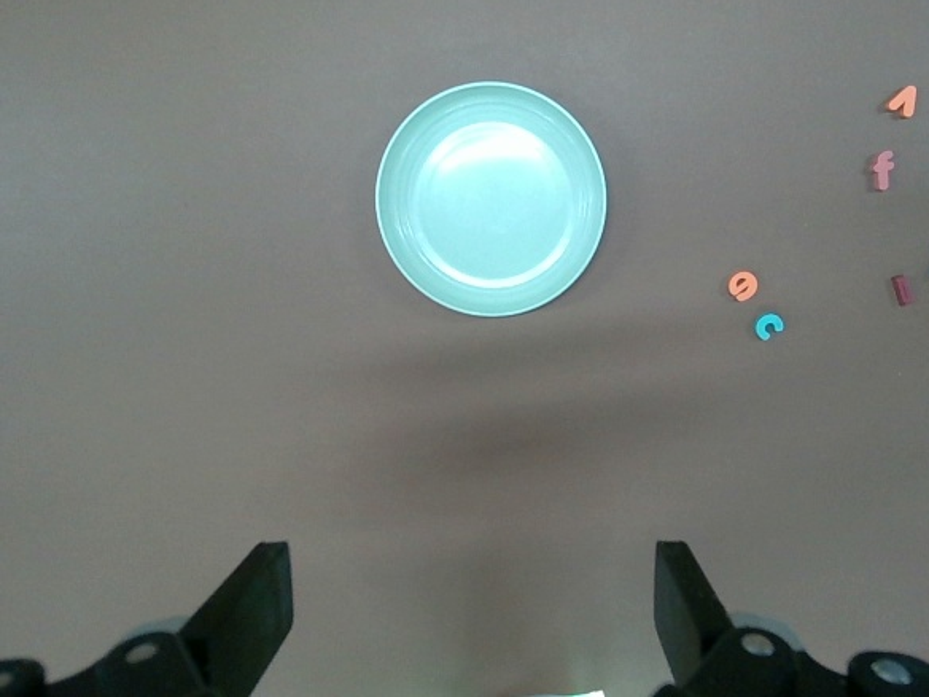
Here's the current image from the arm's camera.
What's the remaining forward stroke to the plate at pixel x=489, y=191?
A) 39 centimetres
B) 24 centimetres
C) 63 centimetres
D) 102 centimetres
A
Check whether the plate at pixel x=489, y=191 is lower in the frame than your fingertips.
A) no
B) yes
A
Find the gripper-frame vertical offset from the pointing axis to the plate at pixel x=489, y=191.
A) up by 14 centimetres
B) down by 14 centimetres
A
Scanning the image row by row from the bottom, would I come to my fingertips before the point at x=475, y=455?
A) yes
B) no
A
